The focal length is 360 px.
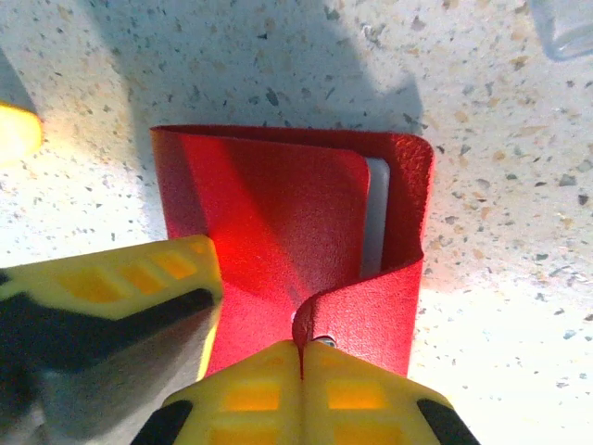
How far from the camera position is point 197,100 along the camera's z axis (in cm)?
11.4

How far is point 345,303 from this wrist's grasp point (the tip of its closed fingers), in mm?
19

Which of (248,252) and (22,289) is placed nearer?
(22,289)

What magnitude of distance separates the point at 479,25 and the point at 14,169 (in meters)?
0.192

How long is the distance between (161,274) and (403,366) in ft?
0.239

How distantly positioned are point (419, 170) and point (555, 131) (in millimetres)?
30

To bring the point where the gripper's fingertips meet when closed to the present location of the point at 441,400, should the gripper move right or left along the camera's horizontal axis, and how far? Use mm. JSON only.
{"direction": "right", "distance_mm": 24}

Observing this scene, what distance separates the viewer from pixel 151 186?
135 mm

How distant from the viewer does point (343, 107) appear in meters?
0.097

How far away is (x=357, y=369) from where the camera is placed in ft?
0.242

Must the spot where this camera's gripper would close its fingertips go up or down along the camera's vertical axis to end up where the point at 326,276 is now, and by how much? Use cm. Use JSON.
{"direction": "up", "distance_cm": 2.1}

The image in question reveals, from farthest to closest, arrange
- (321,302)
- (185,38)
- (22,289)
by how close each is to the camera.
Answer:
(185,38) → (321,302) → (22,289)

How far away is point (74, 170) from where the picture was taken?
0.149 meters

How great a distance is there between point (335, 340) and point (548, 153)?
0.067m

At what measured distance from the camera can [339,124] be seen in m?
0.099

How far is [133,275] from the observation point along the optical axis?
0.077 m

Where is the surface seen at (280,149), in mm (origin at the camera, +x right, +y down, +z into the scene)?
(-4, -19, 90)

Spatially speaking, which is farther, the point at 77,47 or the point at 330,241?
the point at 77,47

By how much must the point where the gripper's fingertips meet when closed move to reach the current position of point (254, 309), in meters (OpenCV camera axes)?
(-0.015, -0.009, 0.017)

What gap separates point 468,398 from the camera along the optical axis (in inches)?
4.50

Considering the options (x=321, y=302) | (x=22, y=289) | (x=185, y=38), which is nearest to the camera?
(x=22, y=289)

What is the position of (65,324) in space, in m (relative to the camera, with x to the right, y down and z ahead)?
(-0.036, 0.015, 0.056)

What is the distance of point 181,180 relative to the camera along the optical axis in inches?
4.19

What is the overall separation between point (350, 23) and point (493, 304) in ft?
0.275

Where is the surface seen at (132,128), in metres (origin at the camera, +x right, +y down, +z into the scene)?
(-0.059, -0.035, 0.129)

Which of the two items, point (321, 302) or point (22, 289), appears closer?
point (22, 289)

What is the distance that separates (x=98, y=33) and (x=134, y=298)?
0.099 metres
